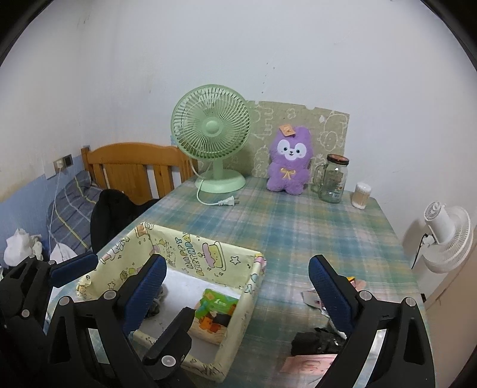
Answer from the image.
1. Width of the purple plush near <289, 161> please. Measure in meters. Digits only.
0.13
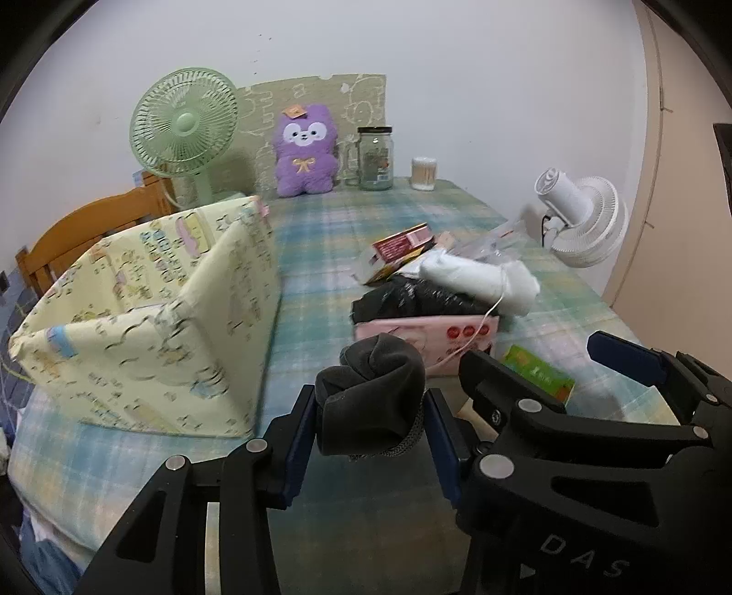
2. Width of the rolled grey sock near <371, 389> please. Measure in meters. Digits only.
0.04
